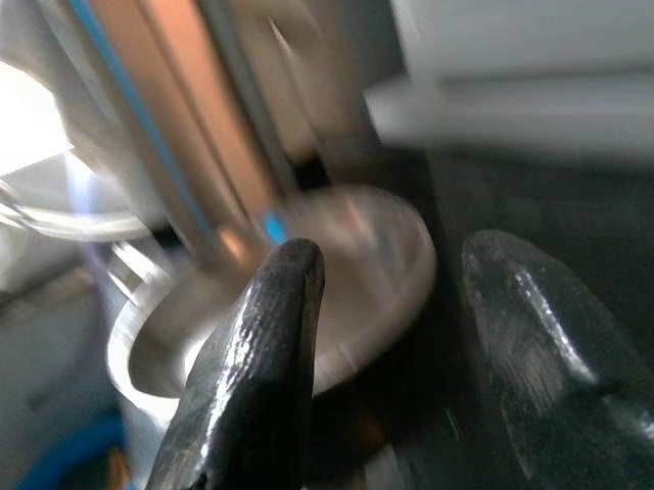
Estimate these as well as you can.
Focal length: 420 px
real distance the steel dish seen at (360, 281) to point (310, 153) (centimetres):
22
distance from camera to the steel dish seen at (360, 281) (centimetres):
23
extra depth of point (61, 32) over point (270, 315) (centimetres):
21
